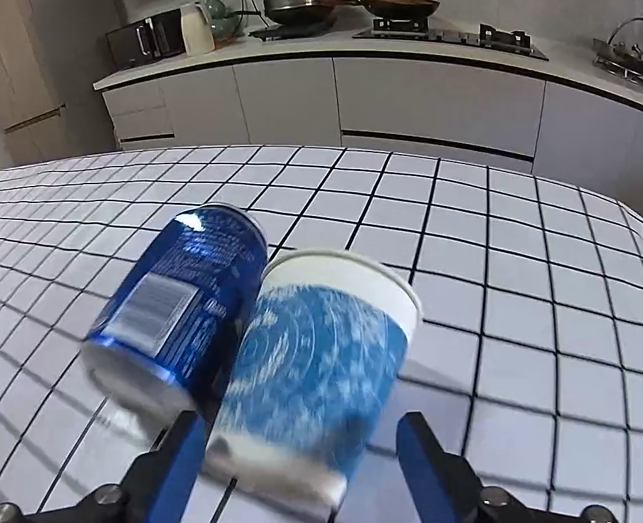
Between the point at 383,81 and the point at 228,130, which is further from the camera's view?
the point at 228,130

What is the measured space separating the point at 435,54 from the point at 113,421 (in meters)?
1.397

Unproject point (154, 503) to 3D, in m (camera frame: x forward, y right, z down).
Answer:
(0.062, -0.035, 0.049)

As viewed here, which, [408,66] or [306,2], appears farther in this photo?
[306,2]

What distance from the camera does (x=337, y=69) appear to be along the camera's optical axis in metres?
1.331

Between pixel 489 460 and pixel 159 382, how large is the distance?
14.2cm

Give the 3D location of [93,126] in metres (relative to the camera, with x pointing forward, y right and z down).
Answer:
(1.832, -1.269, -0.826)

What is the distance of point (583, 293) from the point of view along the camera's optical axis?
0.208 metres

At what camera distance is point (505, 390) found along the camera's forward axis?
0.543ft

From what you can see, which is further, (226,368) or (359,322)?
(226,368)

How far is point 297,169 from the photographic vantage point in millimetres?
347

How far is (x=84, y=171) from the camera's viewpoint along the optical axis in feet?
1.490

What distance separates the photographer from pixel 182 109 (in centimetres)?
166.2

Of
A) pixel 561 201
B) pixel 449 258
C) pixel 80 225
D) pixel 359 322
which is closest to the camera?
pixel 359 322

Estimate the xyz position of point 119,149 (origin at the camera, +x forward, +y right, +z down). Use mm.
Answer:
(1982, -1164, -701)

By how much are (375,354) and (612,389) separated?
0.483 feet

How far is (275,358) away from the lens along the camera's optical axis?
12.3 centimetres

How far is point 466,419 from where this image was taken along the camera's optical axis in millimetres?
157

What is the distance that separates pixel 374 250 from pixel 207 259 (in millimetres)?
117

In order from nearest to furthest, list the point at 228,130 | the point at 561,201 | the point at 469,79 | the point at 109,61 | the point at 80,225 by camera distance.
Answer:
the point at 561,201 → the point at 80,225 → the point at 469,79 → the point at 228,130 → the point at 109,61

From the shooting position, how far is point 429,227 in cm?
26.5

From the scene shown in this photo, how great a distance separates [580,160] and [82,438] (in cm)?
159.2

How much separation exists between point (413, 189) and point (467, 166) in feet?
0.230
